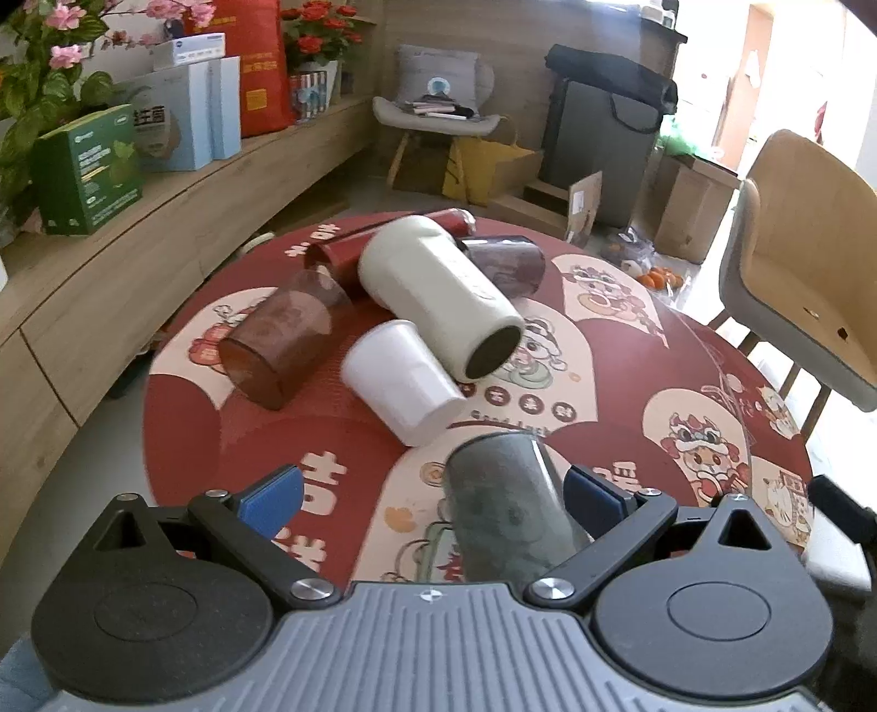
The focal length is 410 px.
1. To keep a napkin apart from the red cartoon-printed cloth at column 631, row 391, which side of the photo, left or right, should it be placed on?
left
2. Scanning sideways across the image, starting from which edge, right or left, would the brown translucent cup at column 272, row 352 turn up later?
right
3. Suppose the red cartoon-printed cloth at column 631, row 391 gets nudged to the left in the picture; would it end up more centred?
yes
